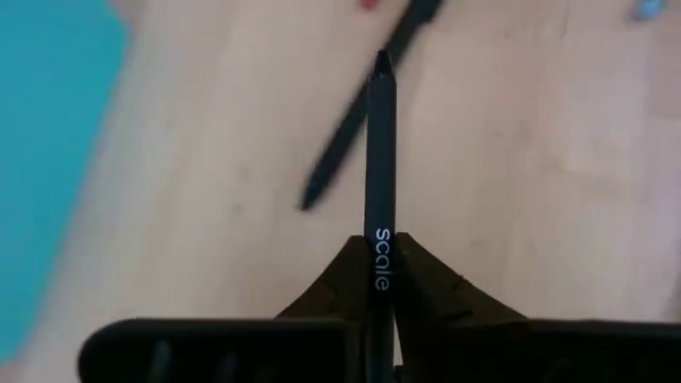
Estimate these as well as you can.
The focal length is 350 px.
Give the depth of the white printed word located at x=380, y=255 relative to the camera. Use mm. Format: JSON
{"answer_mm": 94}
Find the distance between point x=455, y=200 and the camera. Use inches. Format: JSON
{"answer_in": 5.6}
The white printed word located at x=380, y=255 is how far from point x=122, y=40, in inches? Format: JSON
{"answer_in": 6.4}
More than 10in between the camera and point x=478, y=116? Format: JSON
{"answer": false}
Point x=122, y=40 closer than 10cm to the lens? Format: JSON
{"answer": false}
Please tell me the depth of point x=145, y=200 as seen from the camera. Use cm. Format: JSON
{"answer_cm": 15.2}
